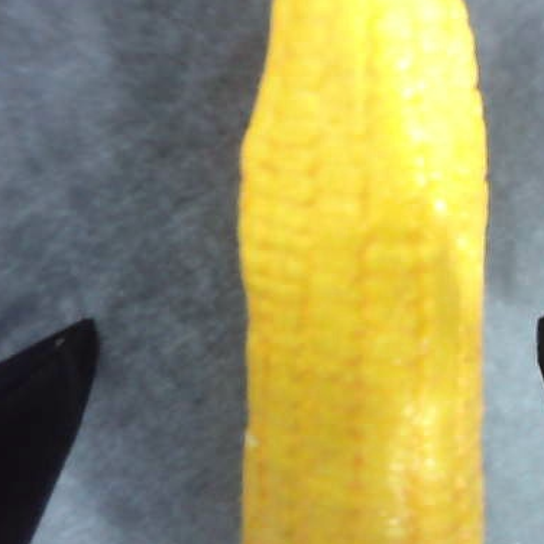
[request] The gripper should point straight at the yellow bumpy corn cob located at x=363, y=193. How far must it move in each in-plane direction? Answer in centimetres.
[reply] 0.7 centimetres right, 3.8 centimetres up.
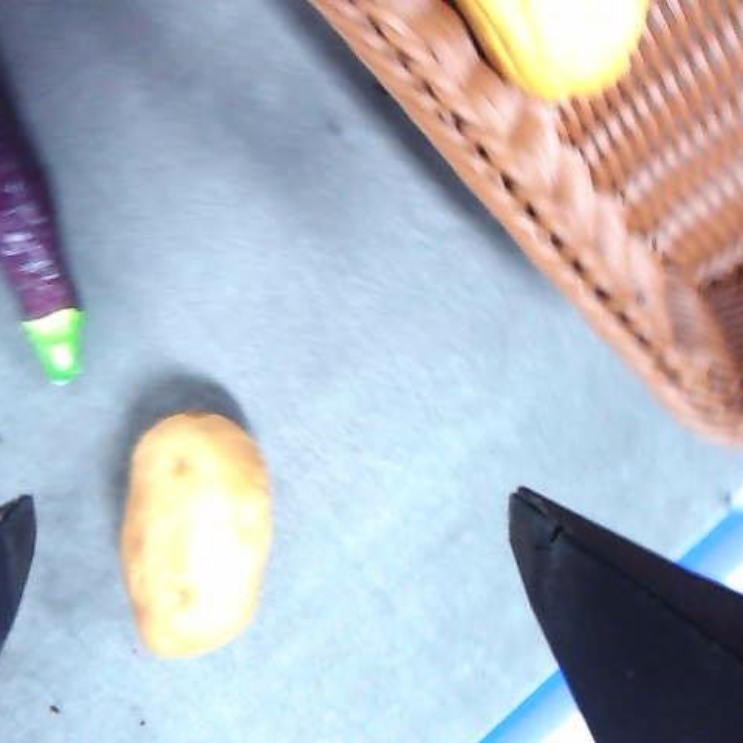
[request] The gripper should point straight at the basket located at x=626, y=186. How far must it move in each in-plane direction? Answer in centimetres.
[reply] 14.8 centimetres right, 4.1 centimetres up.
